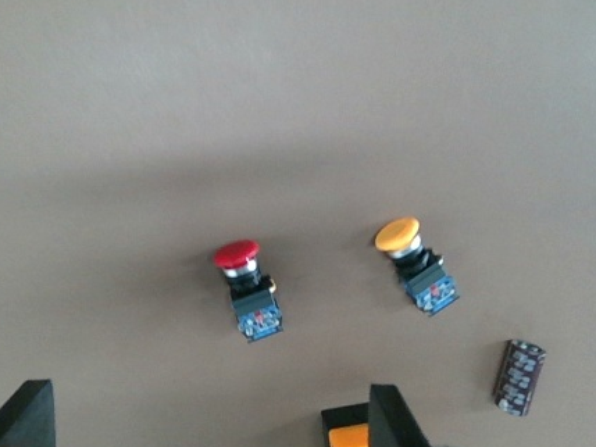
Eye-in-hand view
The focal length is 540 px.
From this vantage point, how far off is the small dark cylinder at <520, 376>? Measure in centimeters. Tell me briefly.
Along the camera's viewing axis, the small dark cylinder at <520, 376> is 47.5cm out.
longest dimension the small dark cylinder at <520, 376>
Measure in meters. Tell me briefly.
The span of the small dark cylinder at <520, 376> along its longest direction is 0.066m.
